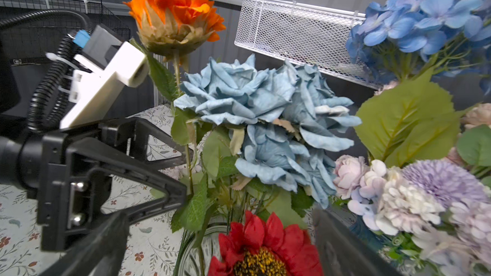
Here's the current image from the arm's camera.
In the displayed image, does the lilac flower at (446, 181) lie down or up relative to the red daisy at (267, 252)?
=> up
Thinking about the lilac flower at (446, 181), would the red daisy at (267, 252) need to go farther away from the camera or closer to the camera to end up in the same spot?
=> farther
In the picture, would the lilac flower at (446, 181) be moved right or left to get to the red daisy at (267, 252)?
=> left
